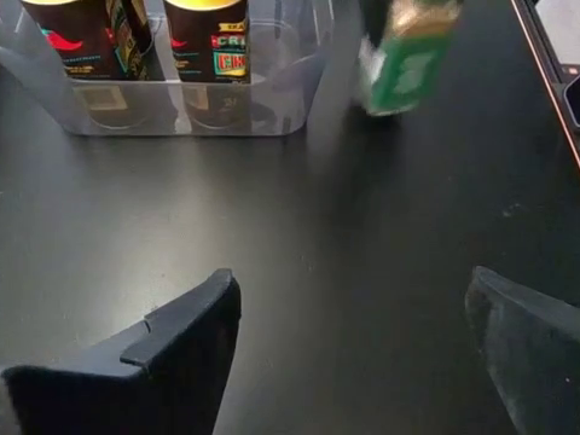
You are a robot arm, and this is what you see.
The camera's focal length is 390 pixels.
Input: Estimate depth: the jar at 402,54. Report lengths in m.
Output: 0.253 m
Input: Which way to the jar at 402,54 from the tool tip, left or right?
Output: right
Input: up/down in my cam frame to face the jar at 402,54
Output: up
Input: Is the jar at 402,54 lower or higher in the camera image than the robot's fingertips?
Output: higher
